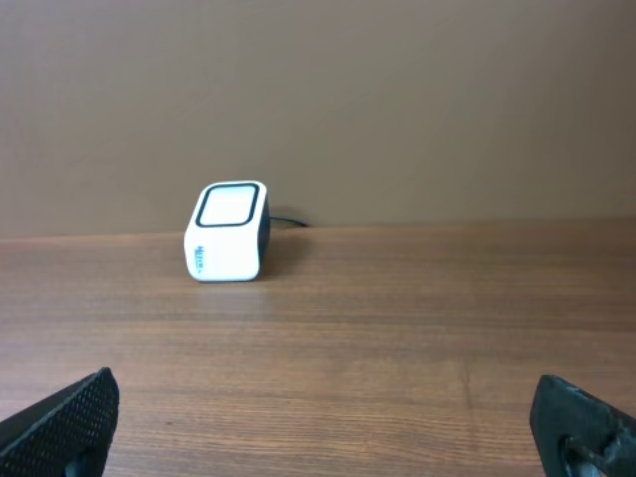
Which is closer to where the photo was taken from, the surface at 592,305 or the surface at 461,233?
the surface at 592,305

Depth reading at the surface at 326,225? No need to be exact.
0.64 m

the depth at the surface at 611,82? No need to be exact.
0.51 m

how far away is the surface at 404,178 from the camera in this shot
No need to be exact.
0.59 m

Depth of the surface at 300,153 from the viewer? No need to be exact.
0.60 m

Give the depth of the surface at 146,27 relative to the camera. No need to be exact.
0.55 m

